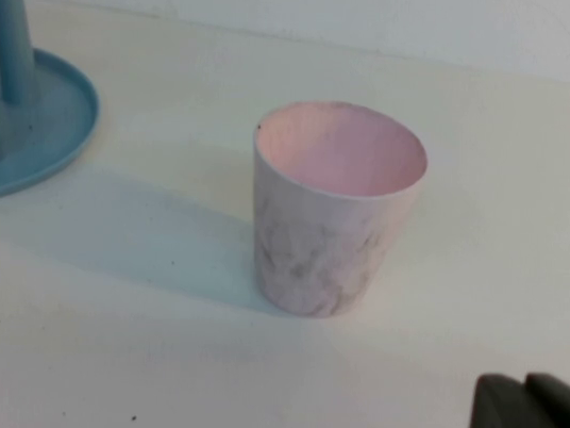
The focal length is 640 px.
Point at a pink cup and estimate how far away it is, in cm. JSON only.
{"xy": [334, 207], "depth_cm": 25.3}
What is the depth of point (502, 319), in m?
0.33
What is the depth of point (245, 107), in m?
0.46
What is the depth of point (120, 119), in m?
0.43
